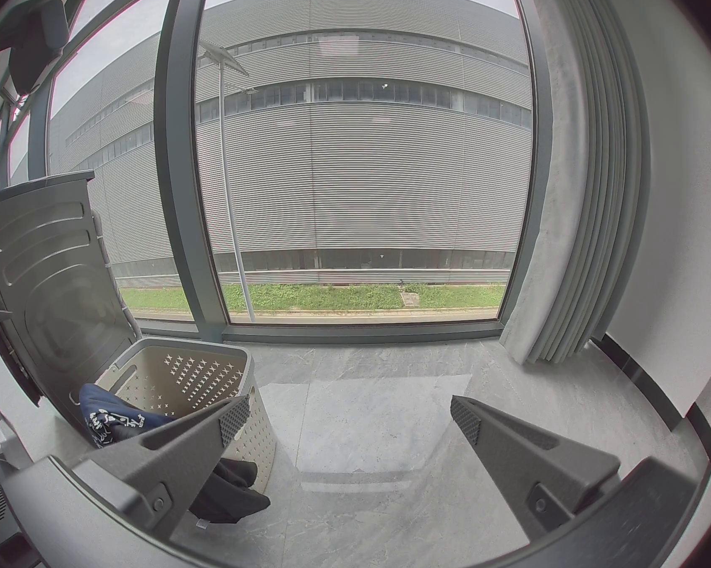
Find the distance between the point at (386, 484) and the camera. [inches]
17.6 in

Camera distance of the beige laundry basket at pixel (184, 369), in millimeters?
469 mm

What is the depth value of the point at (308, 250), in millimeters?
894 mm

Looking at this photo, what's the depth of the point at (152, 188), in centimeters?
69.6 cm

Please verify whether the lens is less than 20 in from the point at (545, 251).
Nope

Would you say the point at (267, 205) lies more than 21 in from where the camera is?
Yep

